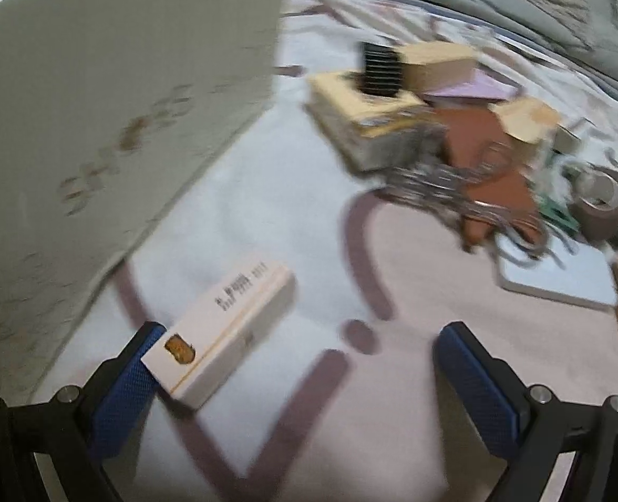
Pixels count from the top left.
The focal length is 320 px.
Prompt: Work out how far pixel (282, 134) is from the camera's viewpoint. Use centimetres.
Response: The camera is 17.3 cm from pixel (282, 134).

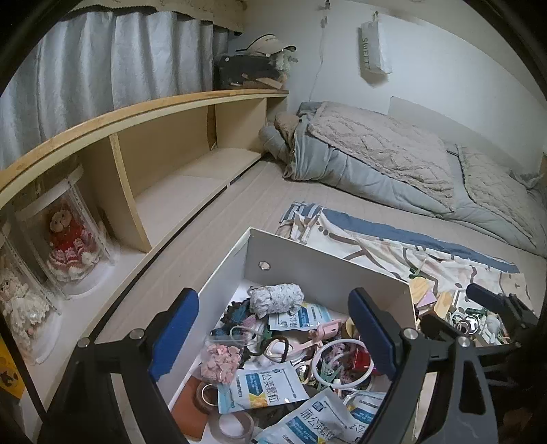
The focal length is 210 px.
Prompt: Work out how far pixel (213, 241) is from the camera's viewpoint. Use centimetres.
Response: The camera is 46.2 cm from pixel (213, 241).

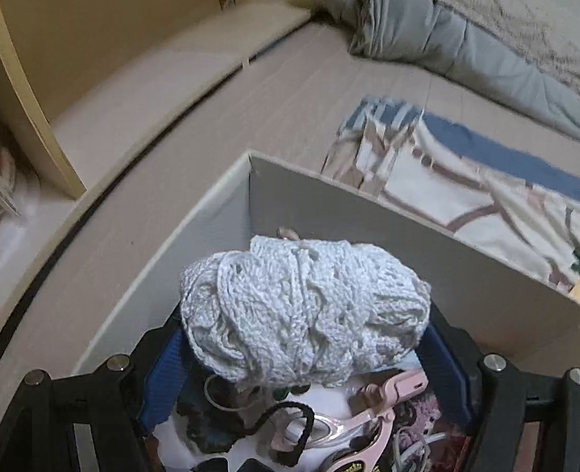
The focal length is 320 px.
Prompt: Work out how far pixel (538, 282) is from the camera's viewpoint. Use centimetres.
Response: The camera is 15.1 cm from pixel (538, 282).

